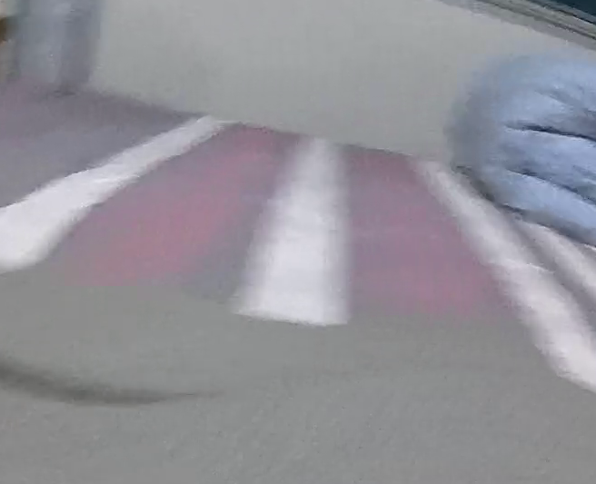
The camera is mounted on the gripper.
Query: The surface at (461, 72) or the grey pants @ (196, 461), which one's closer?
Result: grey pants @ (196, 461)
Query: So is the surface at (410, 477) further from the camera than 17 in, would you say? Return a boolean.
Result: False
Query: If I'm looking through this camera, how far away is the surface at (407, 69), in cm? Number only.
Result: 171.7
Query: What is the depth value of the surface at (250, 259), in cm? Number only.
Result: 47.8
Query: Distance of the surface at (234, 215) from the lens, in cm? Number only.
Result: 58.0
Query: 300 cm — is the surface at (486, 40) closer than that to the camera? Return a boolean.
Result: True
